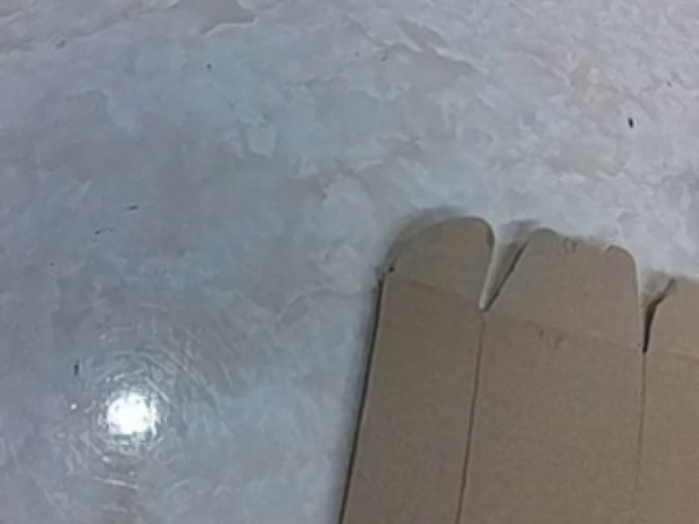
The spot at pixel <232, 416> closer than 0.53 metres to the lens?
yes
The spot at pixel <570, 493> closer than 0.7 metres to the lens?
yes
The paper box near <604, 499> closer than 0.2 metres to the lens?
no
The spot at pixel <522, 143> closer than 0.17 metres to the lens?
no
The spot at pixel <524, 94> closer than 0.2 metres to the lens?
no
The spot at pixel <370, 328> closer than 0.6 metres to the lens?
yes
